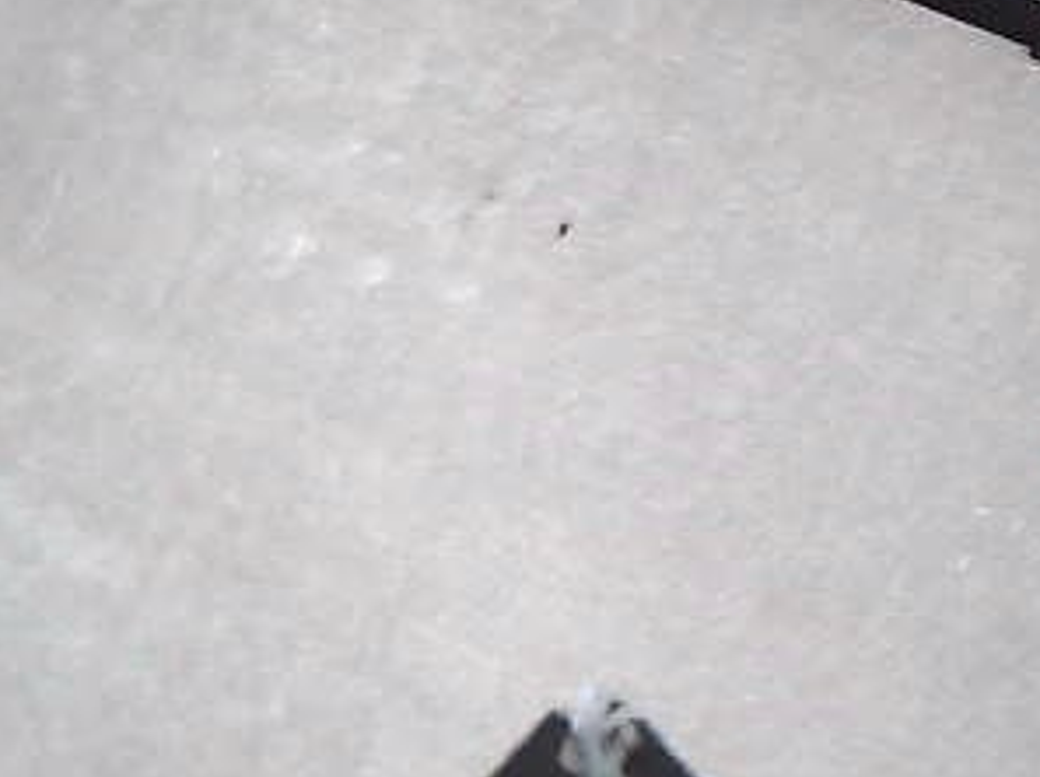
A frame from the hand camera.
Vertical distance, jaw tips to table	28.9 centimeters
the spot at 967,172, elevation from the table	0.0 centimeters
